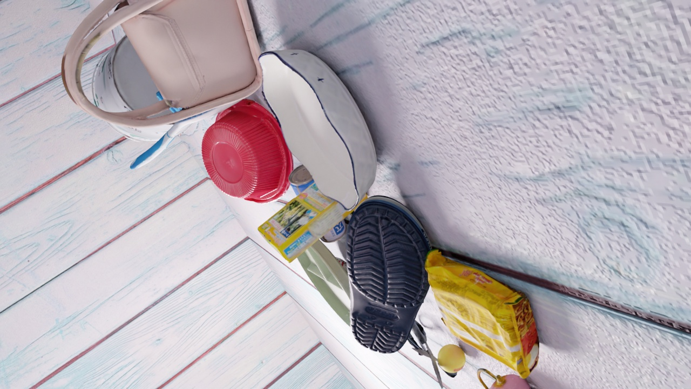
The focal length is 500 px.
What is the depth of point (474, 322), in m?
0.499
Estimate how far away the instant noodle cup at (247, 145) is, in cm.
85.6
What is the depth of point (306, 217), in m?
0.663
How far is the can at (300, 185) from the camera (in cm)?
80.5
